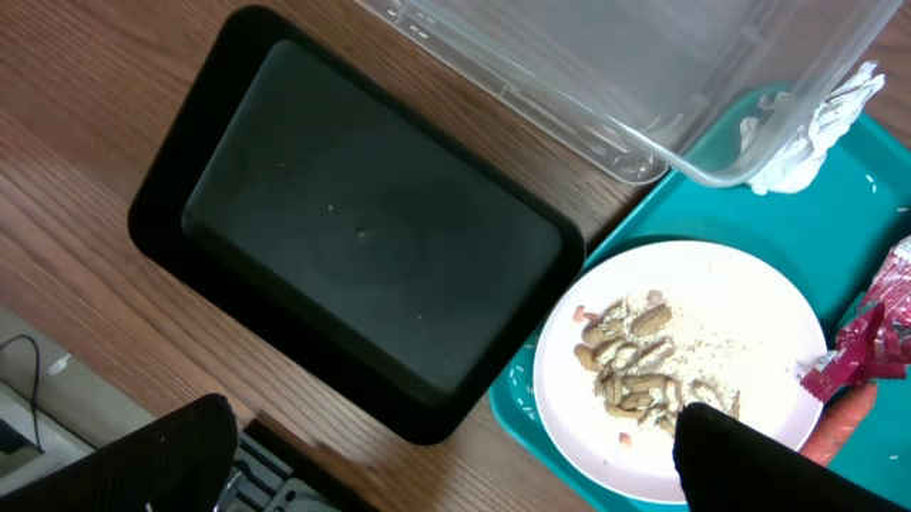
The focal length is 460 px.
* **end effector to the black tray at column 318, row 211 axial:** 0.25 metres
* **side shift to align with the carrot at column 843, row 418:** right: 0.25 metres
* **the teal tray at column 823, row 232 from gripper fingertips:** 0.32 metres
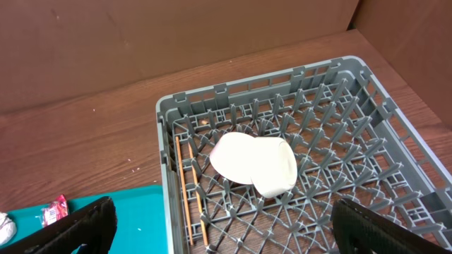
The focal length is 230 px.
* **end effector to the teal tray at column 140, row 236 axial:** 0.25 metres
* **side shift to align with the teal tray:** left: 0.17 metres
